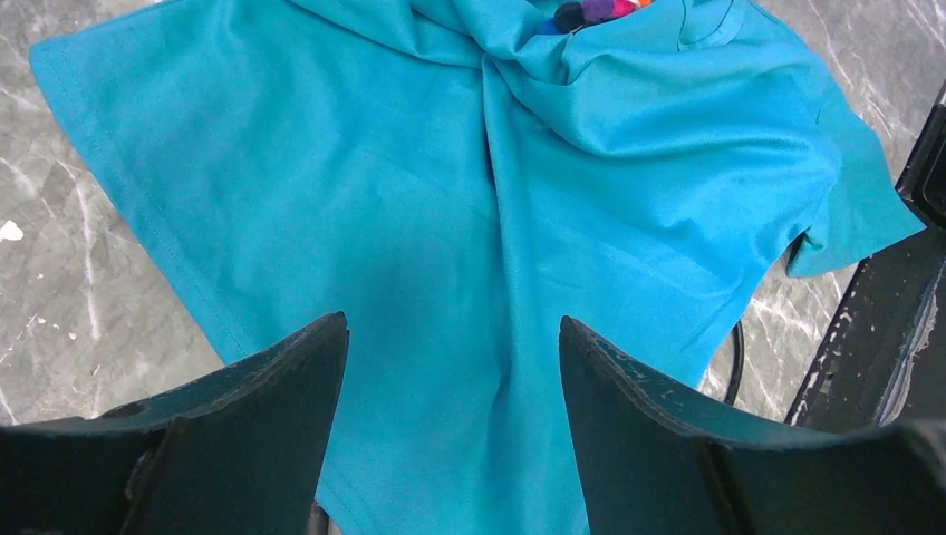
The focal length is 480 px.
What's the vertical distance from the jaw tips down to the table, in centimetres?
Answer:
The tips are 13.6 centimetres up.
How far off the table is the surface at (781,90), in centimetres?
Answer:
It's 2.4 centimetres up.
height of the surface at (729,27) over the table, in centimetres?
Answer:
Its height is 2.6 centimetres.
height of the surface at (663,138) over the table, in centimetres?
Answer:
It's 3.3 centimetres up.
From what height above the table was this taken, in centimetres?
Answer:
It's 28.3 centimetres up.
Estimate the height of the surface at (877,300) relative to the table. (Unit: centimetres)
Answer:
Its height is 0.0 centimetres.
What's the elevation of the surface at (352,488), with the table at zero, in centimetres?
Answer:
Its height is 1.9 centimetres.
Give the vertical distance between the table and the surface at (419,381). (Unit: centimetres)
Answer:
Its height is 1.7 centimetres.
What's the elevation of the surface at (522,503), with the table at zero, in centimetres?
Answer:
Its height is 2.5 centimetres.
